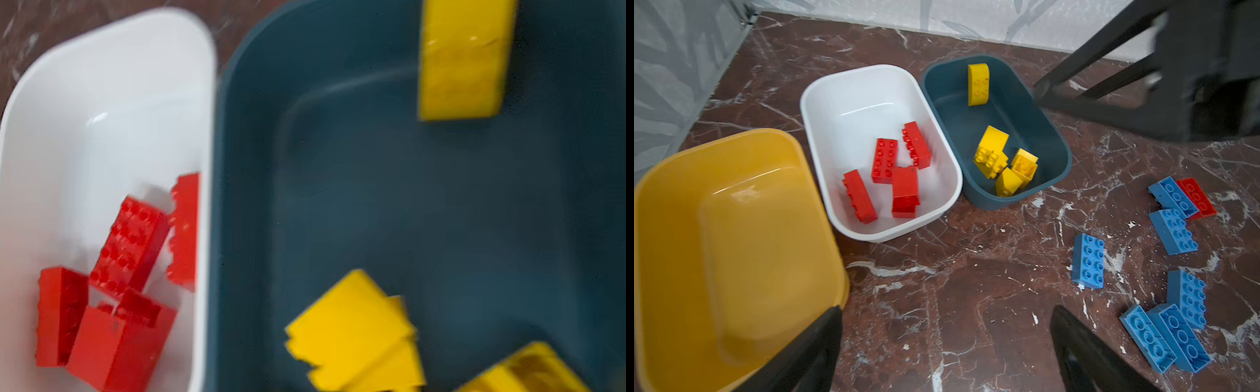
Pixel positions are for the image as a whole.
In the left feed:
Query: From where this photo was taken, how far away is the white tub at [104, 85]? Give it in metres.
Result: Depth: 0.34 metres.
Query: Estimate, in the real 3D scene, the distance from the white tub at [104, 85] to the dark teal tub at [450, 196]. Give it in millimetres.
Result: It's about 234 millimetres.
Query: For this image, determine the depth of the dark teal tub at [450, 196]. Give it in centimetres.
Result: The dark teal tub at [450, 196] sits about 28 centimetres away.
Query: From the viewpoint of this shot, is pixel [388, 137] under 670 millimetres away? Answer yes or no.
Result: Yes.
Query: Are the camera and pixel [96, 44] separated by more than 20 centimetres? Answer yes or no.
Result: Yes.
